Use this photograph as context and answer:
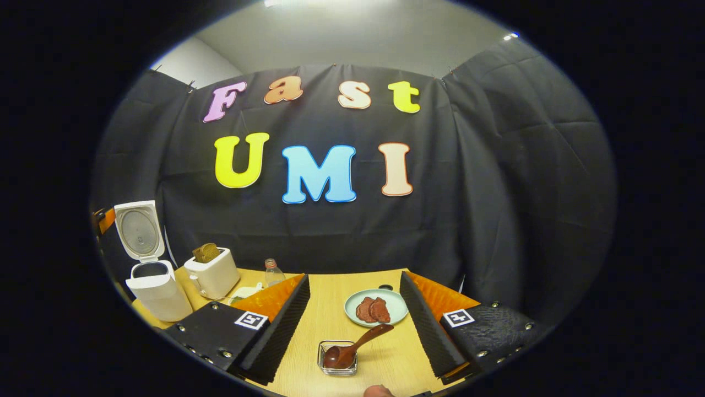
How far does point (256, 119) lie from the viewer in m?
0.783

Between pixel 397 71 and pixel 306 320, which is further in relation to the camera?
pixel 397 71

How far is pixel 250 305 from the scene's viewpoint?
76mm

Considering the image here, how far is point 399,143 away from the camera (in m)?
0.889

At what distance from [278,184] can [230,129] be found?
50.8cm

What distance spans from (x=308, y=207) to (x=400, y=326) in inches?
27.43

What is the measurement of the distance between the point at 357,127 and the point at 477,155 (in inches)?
26.24

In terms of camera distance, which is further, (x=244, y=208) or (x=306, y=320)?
(x=244, y=208)

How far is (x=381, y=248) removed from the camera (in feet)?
2.887

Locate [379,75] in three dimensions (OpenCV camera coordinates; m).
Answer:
(0.177, -0.941, 0.876)

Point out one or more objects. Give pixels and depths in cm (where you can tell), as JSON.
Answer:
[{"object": "small clear square holder", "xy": [325, 368]}, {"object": "dark wooden spoon", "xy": [350, 351]}, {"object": "pale green plate", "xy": [355, 298], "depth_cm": 52.3}, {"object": "wooden table", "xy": [330, 309], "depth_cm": 48.1}, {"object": "cream toaster", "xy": [215, 278], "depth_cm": 42.4}, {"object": "small clear bottle", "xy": [271, 272]}]

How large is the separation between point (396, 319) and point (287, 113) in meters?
1.125

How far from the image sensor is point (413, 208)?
0.892m

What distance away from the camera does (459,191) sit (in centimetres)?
84.4

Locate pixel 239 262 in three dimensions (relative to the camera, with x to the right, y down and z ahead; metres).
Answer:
(-0.649, 0.401, 0.807)

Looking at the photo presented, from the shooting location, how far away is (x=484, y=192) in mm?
682

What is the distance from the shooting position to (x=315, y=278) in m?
0.692

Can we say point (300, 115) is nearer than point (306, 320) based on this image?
No
